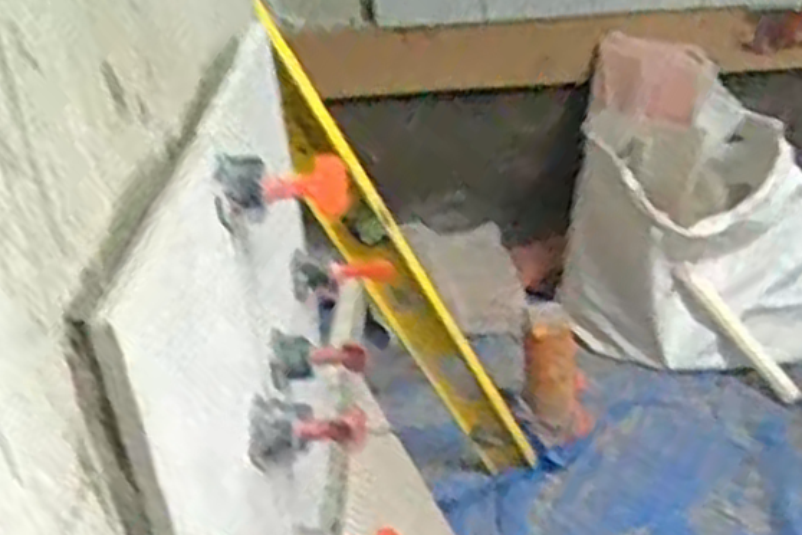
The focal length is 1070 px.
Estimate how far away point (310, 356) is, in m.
0.56
